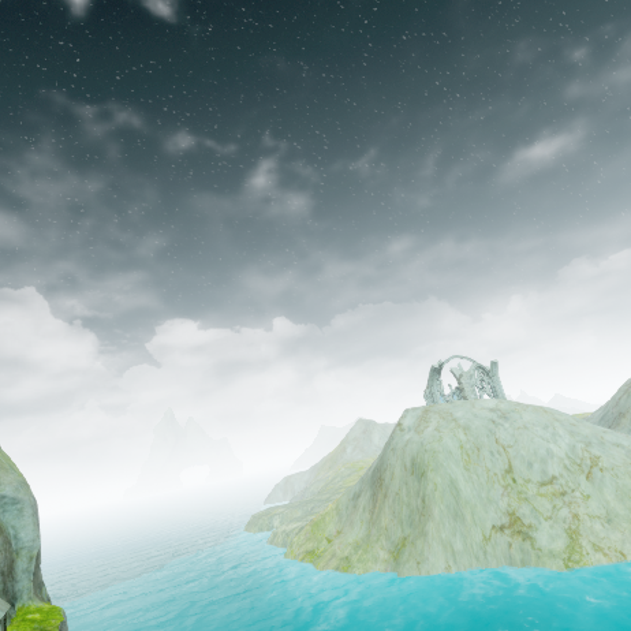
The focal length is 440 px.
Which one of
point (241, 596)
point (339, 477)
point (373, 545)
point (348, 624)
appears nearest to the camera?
point (348, 624)

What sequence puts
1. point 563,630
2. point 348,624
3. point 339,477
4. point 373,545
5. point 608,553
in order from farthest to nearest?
point 339,477
point 373,545
point 348,624
point 608,553
point 563,630

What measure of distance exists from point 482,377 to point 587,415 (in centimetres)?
1841

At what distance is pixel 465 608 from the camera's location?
71.3ft

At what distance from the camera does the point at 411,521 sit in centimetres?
2566

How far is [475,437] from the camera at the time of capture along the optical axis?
26.5 m

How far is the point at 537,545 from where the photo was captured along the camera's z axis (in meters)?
21.7

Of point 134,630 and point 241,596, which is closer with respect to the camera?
point 134,630

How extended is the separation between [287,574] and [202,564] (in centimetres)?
2398

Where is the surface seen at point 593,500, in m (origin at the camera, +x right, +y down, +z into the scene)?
(13.96, 9.47, 22.63)

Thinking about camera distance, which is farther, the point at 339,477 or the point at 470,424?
the point at 339,477

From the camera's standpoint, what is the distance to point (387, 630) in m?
21.4

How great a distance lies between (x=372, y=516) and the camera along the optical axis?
28920mm

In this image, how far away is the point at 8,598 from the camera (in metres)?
9.80

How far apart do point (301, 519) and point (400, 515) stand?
17.7 meters

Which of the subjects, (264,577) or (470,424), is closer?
(470,424)

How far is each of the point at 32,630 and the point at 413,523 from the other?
68.4 ft

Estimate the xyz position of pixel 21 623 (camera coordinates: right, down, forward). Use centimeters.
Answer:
(-671, 705, 944)

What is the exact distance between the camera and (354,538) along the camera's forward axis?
29.0 m

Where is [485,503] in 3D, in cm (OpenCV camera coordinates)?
(920, 1037, 2412)

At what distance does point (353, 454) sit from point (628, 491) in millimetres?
57599

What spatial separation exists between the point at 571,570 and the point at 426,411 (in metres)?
11.8

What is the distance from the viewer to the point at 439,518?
24.3 m
